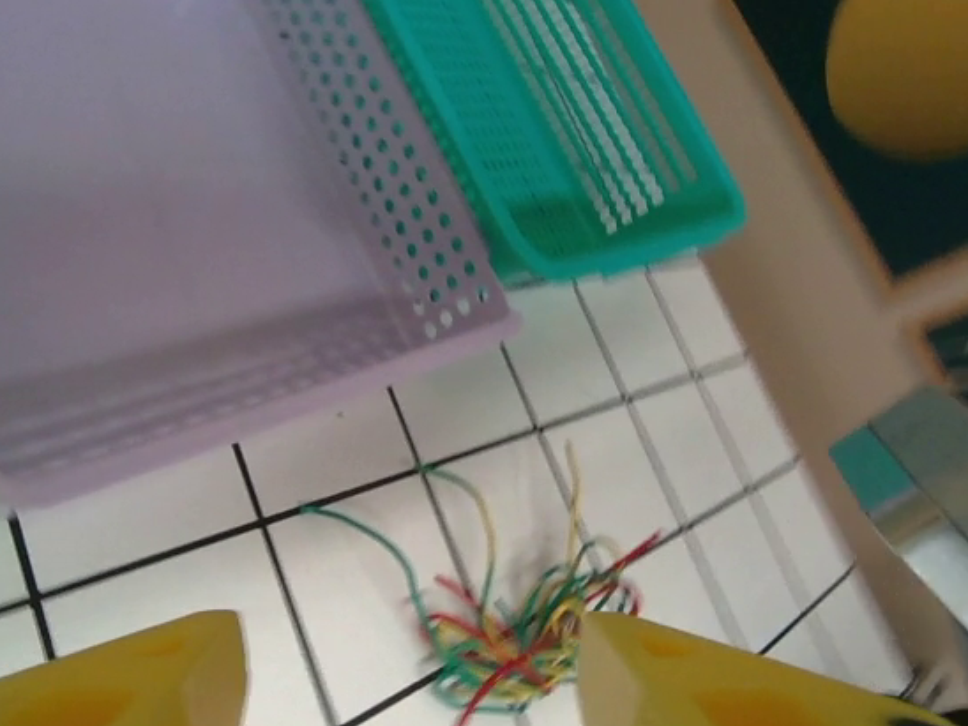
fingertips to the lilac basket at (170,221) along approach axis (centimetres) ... 29.1
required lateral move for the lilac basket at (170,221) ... left
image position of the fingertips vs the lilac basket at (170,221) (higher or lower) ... lower
